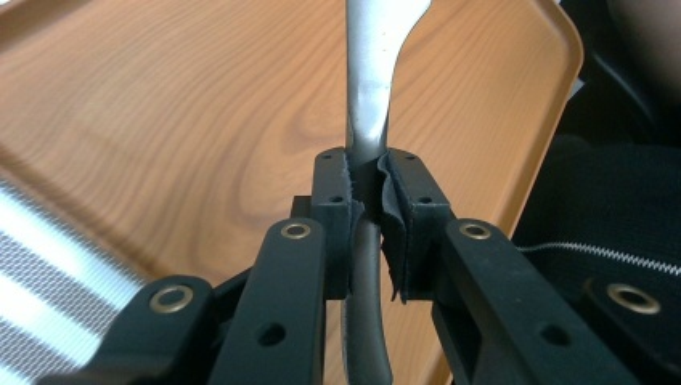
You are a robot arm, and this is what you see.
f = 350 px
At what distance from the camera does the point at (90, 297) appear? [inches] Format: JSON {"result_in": 5.5}
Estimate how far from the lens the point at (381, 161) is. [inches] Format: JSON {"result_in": 4.0}
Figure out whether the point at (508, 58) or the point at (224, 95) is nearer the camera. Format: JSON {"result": "point at (224, 95)"}
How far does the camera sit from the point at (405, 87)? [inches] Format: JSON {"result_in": 9.3}
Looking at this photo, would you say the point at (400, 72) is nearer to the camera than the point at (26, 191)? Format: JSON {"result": false}
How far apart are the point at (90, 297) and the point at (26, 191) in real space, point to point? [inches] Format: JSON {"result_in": 1.9}
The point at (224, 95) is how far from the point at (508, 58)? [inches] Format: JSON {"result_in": 9.4}
